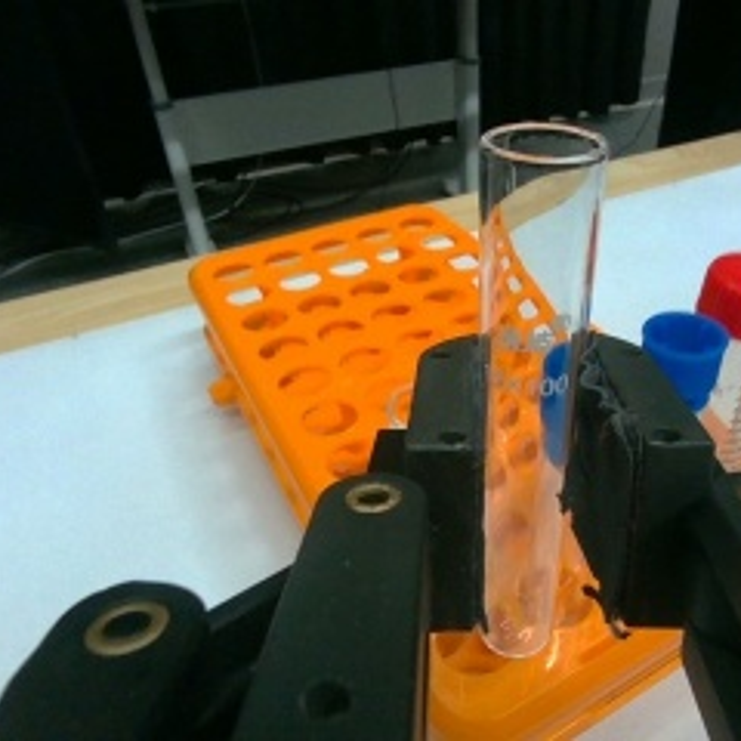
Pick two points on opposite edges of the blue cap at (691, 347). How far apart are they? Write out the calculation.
True size ≈ 1.7 cm
Endpoints: (664, 311), (714, 377)
Size in pixels = √((714 - 664)² + (377 - 311)²) = 83 px
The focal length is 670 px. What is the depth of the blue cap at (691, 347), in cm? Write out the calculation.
Distance = focal length · true size / size in pixels = 670 · 1.7 / 83 = 13.7 cm
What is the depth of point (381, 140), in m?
2.183
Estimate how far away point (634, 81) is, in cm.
248.7
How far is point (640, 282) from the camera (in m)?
0.373
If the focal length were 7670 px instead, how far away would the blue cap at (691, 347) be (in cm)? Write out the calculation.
Distance = focal length · true size / size in pixels = 7670 · 1.7 / 83 = 157.1 cm
